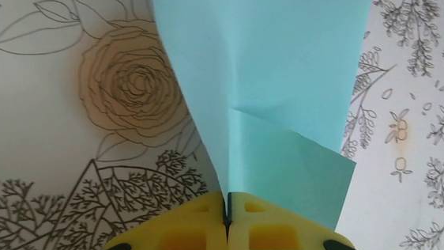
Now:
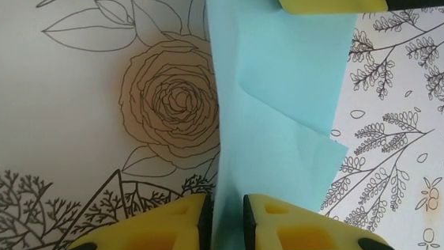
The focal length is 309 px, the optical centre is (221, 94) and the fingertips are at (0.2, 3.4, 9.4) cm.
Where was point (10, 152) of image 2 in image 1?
out of view
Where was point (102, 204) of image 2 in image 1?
[84, 192]
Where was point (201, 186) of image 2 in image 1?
[174, 159]
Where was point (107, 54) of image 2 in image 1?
[57, 54]
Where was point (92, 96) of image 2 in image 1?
[52, 97]
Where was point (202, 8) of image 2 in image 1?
out of view
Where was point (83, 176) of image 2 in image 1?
[60, 170]
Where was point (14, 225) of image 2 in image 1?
[7, 225]
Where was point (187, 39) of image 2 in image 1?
[134, 24]
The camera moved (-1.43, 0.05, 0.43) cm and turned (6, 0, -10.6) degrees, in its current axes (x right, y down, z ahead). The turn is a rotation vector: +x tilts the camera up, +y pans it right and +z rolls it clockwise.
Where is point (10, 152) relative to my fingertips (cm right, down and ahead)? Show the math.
In image 1: out of view, so can't triangulate
Depth by eye ≈ 8.2 cm
Right of the camera = (x - centre x) * depth / focal length = (10 - 221) * 8.2 / 309 = -5.6 cm
Down from the camera = (y - centre y) * depth / focal length = (152 - 94) * 8.2 / 309 = 1.5 cm
Offset = (right, down, depth) - fingertips = (-5.6, 1.5, 8.2) - (0.2, 3.4, 9.4) = (-5.8, -1.9, -1.2) cm
Is that point where the fingertips would close? no
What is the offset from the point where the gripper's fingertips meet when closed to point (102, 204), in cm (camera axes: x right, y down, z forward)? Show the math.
In image 1: (84, 192)
Lens distortion: small
Without the rotation = (84, 192) rotated by (-6, 0, 10.6) degrees = (60, 200)
Disparity in x = 60 - 102 = -42 px
Pixels from centre = 60 - 221 = -161 px
Depth = (focal length * move right - pixels from centre * move ahead) / disparity = (309 * (-1.43) - (-161) * 0.43) / (-42) = (-441.87 - (-69.23)) / (-42) = -372.64 / (-42) = 8.9 cm
Right of the camera = (x - centre x) * depth / focal length = (102 - 221) * 8.9 / 309 = -3.4 cm
Down from the camera = (y - centre y) * depth / focal length = (204 - 94) * 8.9 / 309 = 3.2 cm
Offset = (right, down, depth) - fingertips = (-3.4, 3.2, 8.9) - (0.2, 3.4, 9.4) = (-3.6, -0.2, -0.5) cm
Is that point where the fingertips would close? maybe
